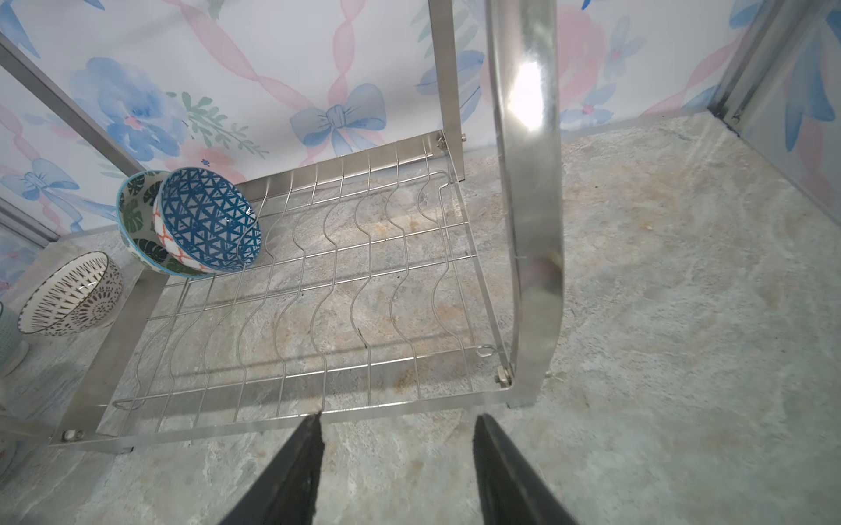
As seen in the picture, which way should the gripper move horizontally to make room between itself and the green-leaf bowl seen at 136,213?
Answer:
right
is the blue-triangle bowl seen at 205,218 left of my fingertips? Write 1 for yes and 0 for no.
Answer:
1
